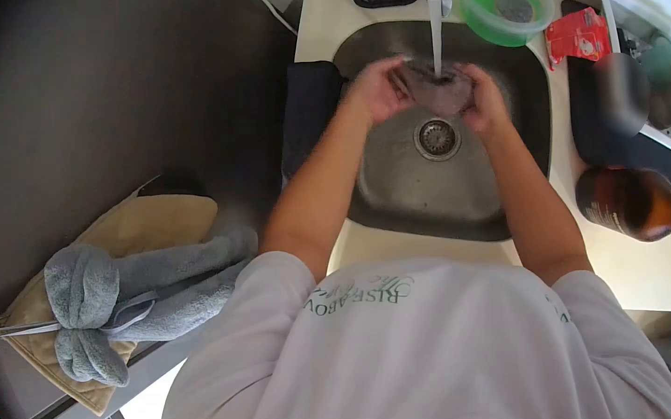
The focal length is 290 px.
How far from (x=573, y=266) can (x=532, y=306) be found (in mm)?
164

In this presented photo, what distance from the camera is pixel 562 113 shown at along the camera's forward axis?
33.6 cm

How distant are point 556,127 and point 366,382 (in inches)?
17.93

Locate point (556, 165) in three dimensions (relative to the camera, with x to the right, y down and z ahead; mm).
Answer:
(345, -83, 353)

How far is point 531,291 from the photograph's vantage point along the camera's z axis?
17.9 cm

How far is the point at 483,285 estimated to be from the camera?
196 mm

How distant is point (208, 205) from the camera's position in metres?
0.31

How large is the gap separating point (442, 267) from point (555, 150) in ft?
1.05

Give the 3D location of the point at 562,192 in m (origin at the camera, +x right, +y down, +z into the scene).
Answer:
(0.357, -0.040, 0.352)

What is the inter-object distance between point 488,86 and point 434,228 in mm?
290

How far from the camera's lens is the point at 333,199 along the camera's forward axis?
33.9 cm

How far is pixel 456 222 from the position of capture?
52.7 cm

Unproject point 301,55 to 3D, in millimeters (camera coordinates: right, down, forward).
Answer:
(-67, -287, 476)

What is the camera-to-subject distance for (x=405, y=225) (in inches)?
21.98

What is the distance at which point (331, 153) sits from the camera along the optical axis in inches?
13.75

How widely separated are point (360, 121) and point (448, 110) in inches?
5.83

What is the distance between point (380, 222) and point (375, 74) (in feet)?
0.97

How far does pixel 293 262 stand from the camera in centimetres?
27.5
